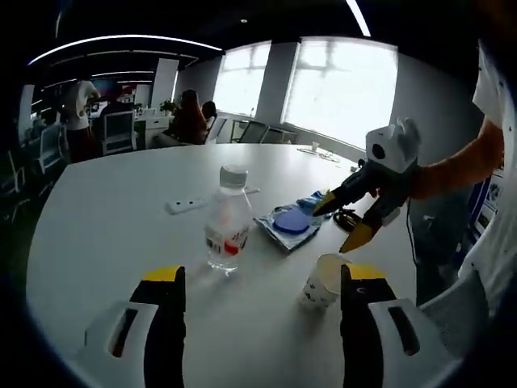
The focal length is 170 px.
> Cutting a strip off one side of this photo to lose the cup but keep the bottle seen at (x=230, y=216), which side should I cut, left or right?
right
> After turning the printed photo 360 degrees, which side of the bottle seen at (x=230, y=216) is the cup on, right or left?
right
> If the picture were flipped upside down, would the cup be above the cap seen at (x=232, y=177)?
yes
